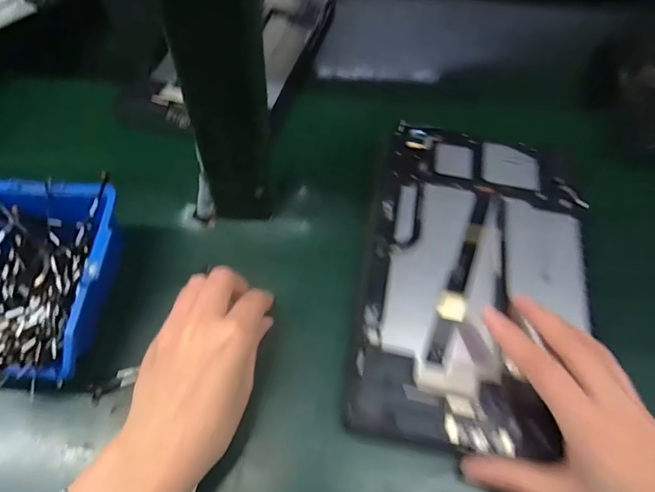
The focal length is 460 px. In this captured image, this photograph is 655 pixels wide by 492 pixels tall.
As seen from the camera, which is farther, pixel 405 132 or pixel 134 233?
pixel 405 132

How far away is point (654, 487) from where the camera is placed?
0.728ft

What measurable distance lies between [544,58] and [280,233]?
0.416m

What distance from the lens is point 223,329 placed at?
0.828 ft

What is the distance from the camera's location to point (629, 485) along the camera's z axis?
0.226 metres

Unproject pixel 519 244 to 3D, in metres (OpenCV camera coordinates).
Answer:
(0.138, -0.001, 0.336)

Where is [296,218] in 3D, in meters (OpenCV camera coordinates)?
(-0.025, -0.022, 0.362)

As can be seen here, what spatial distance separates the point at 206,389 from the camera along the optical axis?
0.245 metres

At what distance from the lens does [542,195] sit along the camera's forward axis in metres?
0.362

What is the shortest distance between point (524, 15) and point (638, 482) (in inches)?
21.29

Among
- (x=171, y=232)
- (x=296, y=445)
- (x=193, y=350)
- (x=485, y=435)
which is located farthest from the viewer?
(x=171, y=232)

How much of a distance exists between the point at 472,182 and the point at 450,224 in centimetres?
4.8

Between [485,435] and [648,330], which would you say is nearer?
[485,435]

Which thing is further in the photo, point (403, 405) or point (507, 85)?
point (507, 85)

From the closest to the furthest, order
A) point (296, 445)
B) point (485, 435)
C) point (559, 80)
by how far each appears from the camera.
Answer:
point (485, 435) → point (296, 445) → point (559, 80)

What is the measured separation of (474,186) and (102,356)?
0.301 meters

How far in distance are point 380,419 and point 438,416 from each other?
3.5 cm

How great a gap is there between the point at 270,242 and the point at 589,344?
21.8 cm

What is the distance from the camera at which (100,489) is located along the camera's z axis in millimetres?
229

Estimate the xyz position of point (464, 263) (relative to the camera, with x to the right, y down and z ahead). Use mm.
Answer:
(96, 12, 327)

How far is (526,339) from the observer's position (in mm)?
271

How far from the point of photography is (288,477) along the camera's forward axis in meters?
0.305

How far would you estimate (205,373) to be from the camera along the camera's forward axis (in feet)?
0.808
